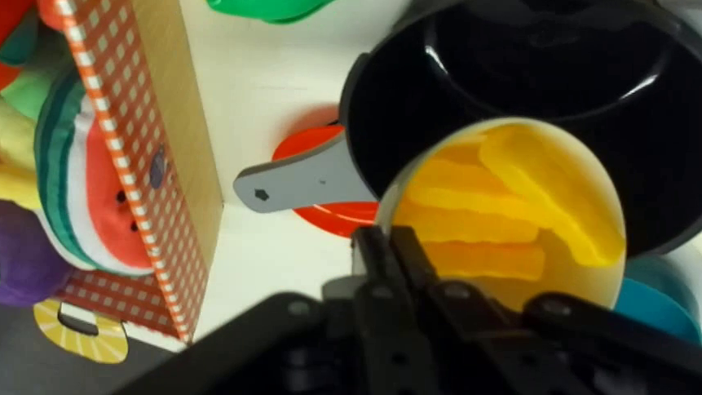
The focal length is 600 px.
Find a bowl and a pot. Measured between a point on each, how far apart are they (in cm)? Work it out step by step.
Bowl: pixel (583, 277), depth ~ 17.9 cm
Pot: pixel (553, 57), depth ~ 24.6 cm
Difference across the image ~ 8.4 cm
Depth difference = 24.6 - 17.9 = 6.7 cm
Straight-line distance = sqrt(difference across the image**2 + depth difference**2) = sqrt(8.4**2 + 6.7**2) = 10.7 cm
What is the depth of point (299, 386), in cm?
12.3
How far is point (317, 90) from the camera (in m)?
0.324
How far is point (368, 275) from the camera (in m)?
0.140
